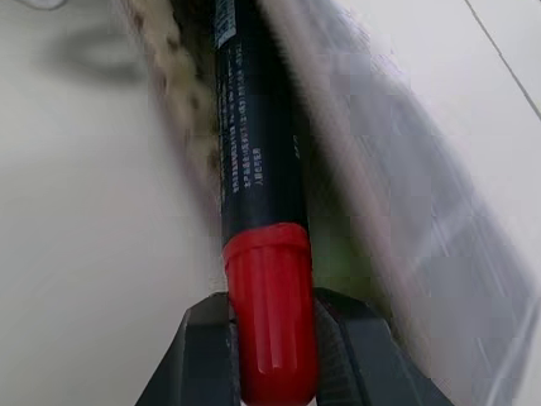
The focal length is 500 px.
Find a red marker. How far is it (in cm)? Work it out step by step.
Location: (267, 244)
Endpoints: (223, 197), (302, 189)
Size in pixels = sqrt((302 - 223)**2 + (197 - 189)**2) = 79 px
Real size ~ 1.6 cm
Depth = focal length * real size / size in pixels = 500 * 1.6 / 79 = 10.1 cm
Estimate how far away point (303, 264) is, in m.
0.094
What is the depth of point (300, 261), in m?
0.094
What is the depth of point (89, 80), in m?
0.163
